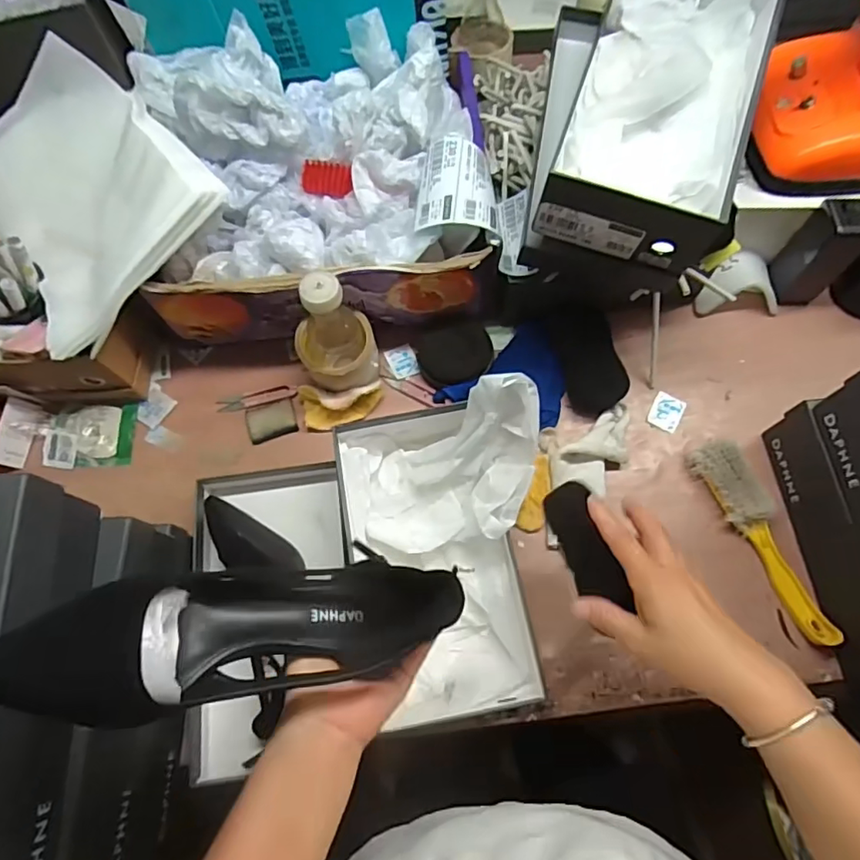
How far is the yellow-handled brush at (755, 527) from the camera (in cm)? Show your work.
Edge pixels: (702, 444), (842, 644)
Real size across the view ≈ 26.1 cm
Apparent size = √((842 - 702)² + (644 - 444)²) = 244 px
Focal length ≈ 560 px
Distance from the camera = focal length · real size / apparent size = 560 · 26.1 / 244 = 59.9 cm
